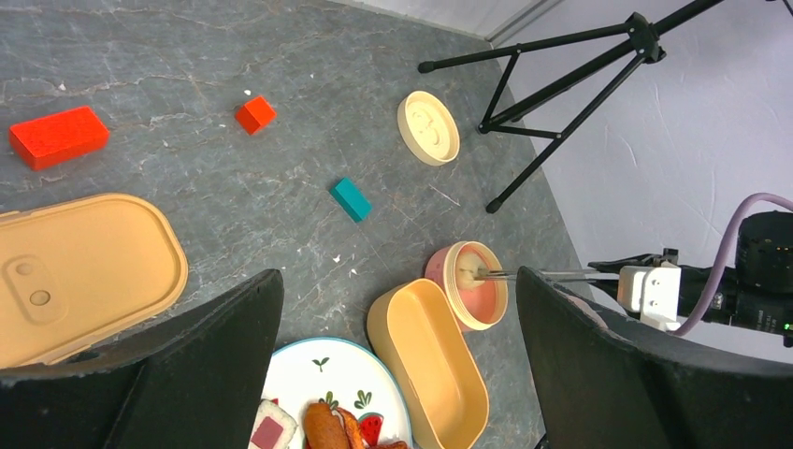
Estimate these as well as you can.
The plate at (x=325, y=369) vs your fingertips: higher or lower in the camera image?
Lower

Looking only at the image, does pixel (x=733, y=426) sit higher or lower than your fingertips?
Lower

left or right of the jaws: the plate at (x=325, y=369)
Left

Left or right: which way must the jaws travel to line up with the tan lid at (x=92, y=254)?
Left

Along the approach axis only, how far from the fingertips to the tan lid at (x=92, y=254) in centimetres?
~9.0 cm

